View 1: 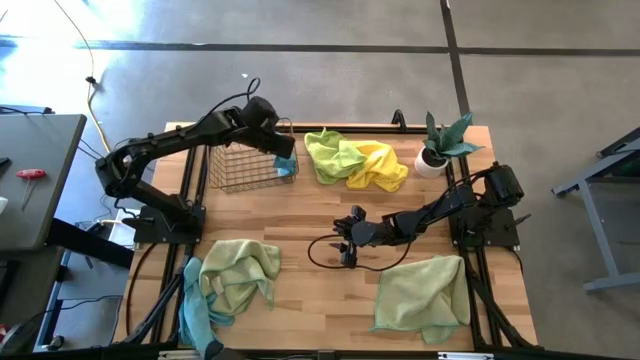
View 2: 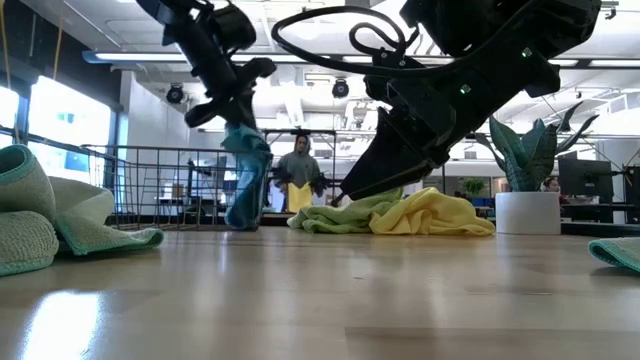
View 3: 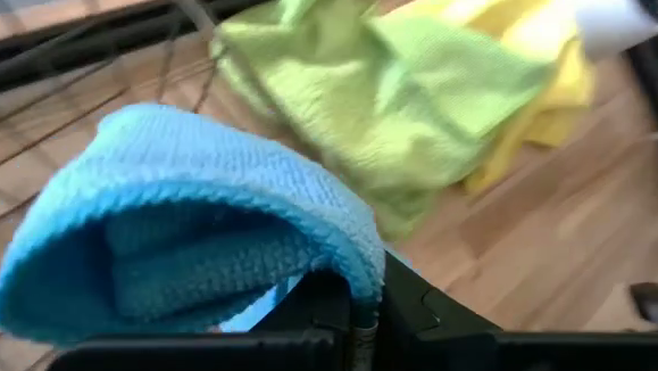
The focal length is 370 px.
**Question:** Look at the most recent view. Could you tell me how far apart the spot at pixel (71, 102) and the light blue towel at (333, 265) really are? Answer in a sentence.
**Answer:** Taking depth into account, the spot at pixel (71, 102) and the light blue towel at (333, 265) are 0.231m apart.

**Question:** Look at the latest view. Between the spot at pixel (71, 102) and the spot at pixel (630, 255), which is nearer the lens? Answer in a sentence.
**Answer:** In the comparison between the spot at pixel (630, 255) and the spot at pixel (71, 102), the closer to the camera is the spot at pixel (71, 102).

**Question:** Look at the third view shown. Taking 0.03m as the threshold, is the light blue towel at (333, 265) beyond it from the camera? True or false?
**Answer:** True.

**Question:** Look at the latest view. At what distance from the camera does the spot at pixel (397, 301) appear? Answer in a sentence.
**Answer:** Along the camera's viewing axis, the spot at pixel (397, 301) is 0.068m out.

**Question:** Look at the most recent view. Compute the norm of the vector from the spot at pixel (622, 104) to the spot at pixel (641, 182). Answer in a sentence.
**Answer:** The estimated distance from the spot at pixel (641, 182) to the spot at pixel (622, 104) is 0.102m.

